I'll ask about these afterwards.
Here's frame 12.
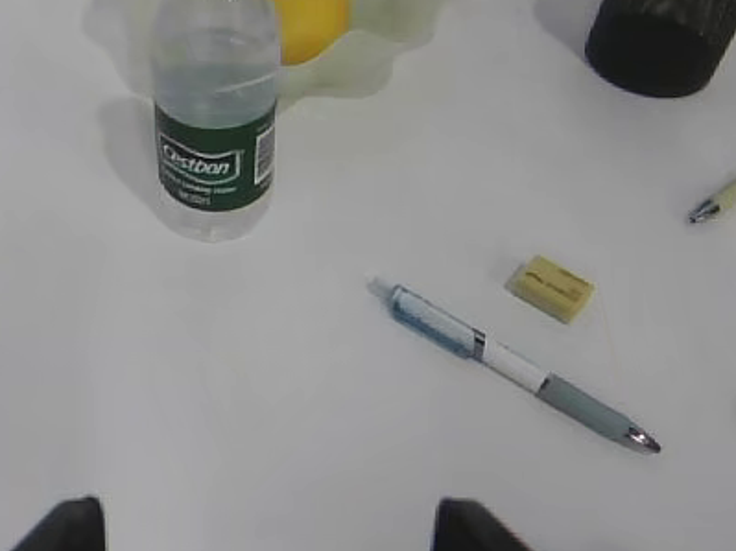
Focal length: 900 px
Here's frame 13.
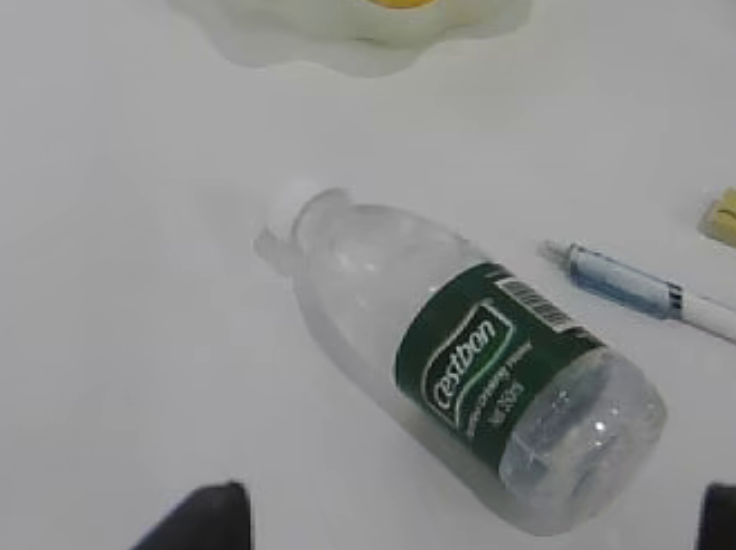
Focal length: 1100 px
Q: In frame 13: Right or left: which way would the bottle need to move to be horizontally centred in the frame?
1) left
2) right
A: 1
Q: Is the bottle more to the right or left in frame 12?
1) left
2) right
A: 1
